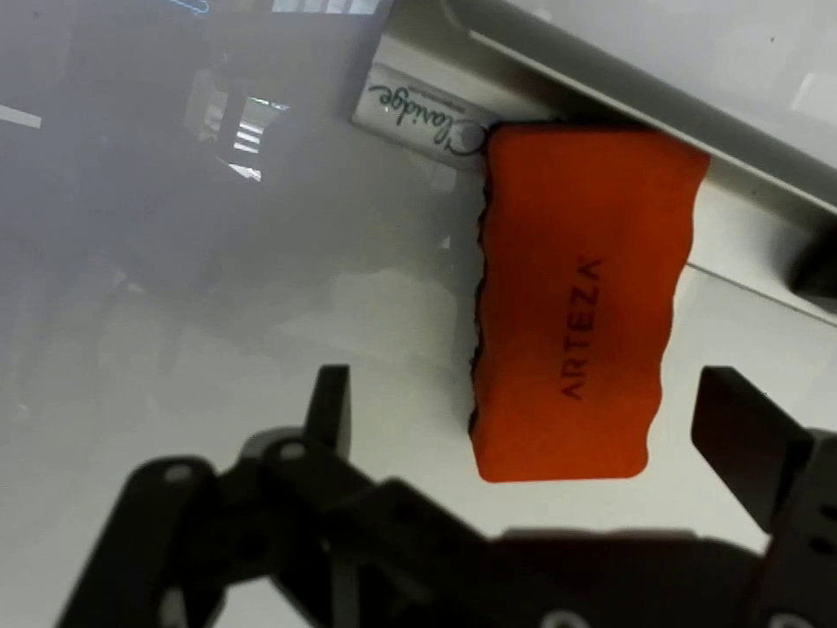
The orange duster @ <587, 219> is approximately 5.5 centimetres in width.
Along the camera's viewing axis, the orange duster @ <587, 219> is 16.8 centimetres out.
